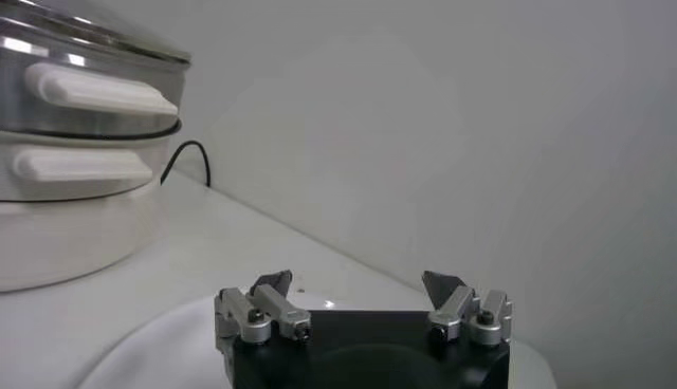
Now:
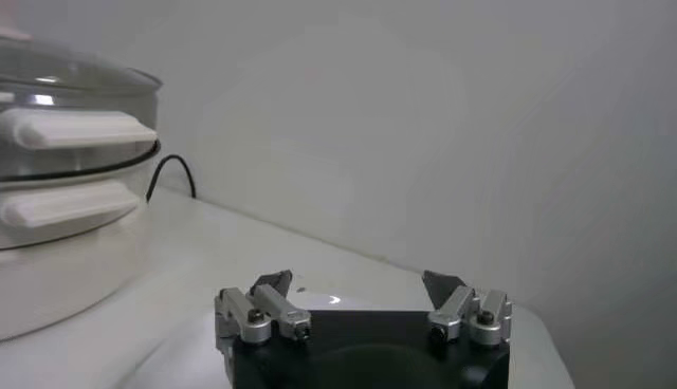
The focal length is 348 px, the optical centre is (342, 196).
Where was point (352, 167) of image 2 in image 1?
[368, 174]
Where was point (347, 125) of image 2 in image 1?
[368, 131]
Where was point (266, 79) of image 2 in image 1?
[293, 77]
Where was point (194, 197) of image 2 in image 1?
[208, 185]
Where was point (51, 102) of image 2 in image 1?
[82, 63]
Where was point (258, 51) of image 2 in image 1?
[290, 49]
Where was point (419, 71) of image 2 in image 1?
[447, 85]
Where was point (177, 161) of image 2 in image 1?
[196, 147]
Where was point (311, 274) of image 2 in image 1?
[311, 276]
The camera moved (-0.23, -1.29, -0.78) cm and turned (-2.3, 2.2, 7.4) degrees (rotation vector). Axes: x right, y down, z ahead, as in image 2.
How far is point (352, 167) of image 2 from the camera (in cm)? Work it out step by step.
Same point in image 1: (368, 174)
Lens distortion: small
With the camera's turn undone = (368, 174) rotated by (2.3, -2.2, -7.4) degrees = (351, 158)
Shift in y = 158 - 167 = -9 px, too small to triangulate
Depth by eye: about 54.5 cm
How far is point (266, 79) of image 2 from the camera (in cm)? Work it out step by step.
Same point in image 1: (293, 77)
Lens distortion: small
With the camera's turn undone = (293, 77) rotated by (2.3, -2.2, -7.4) degrees = (262, 69)
Shift in y = 69 - 79 = -10 px
Pixels from centre = 69 - 196 = -127 px
Depth = (focal length * move down - pixels from centre * move ahead) / shift = (348 * (-1.29) - (-127) * (-0.78)) / (-10) = (-448.92 - 99.06) / (-10) = -547.98 / (-10) = 54.8 cm
